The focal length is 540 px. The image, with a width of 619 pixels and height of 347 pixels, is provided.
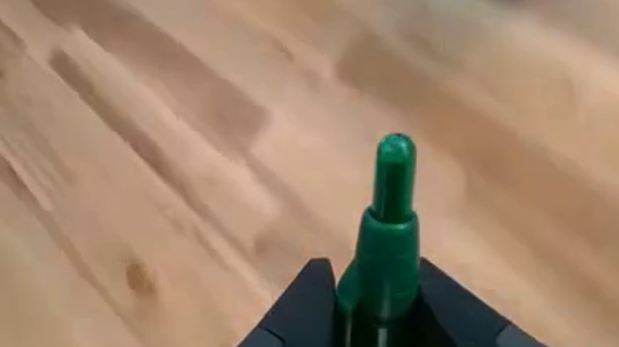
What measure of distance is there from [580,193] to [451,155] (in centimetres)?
7.1

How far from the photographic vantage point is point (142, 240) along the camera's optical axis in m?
0.386

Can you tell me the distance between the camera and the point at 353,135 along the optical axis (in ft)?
1.105

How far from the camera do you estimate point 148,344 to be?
14.26 inches

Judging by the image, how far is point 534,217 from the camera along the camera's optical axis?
28.1 cm

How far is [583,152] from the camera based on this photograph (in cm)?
27.9

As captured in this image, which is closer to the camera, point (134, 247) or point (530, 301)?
point (530, 301)

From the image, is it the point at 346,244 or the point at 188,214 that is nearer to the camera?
the point at 346,244

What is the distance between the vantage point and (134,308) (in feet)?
1.229

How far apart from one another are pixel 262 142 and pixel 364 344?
0.934 feet

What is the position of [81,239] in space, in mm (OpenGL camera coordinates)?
(-175, -51, -410)

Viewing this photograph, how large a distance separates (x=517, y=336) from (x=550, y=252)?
0.740ft

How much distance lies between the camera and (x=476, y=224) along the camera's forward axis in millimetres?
293

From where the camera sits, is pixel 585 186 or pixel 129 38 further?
pixel 129 38

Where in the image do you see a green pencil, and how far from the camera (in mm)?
[389,224], 81 mm

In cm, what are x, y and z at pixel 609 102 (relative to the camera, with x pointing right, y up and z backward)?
(16.0, 3.8, -28.0)

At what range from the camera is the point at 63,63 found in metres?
0.467

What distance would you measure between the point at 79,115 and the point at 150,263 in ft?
0.494
